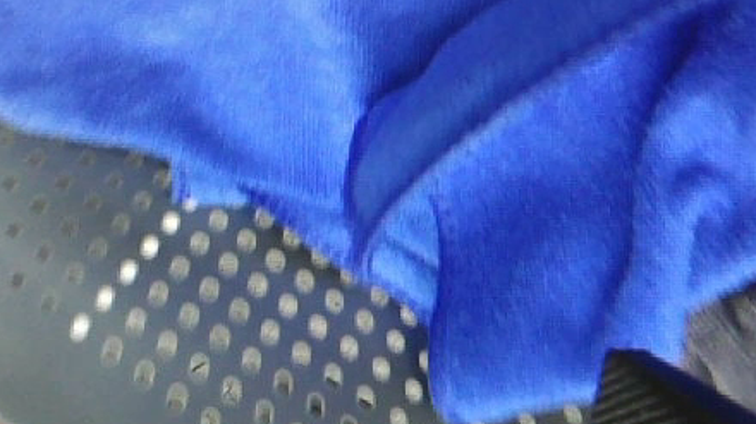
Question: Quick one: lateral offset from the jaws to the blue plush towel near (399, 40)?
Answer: 3.4 cm to the right.

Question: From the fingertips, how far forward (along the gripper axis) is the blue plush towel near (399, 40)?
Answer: 9.2 cm.

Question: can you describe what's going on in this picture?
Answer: a soft, bright blue piece of fabric lies in folds across the upper and right parts of the view. below it is a greyish surface with rows of small holes, and a dark ridged gripper tip pokes in at the lower right.

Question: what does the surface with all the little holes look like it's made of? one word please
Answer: plastic

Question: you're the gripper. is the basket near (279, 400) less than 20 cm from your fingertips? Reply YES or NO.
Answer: YES

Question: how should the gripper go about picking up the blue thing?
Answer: pinch one of its raised folds firmly and lift slowly so it doesn't slip or snag.

